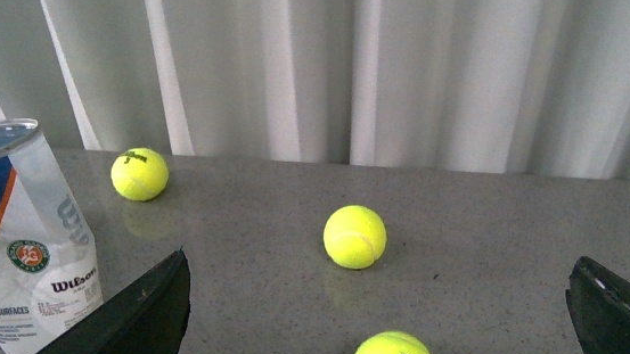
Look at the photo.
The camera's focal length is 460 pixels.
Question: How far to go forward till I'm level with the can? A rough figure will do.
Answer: 0.15 meters

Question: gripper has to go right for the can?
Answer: no

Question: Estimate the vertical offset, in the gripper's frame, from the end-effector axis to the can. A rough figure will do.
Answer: 0.14 meters down

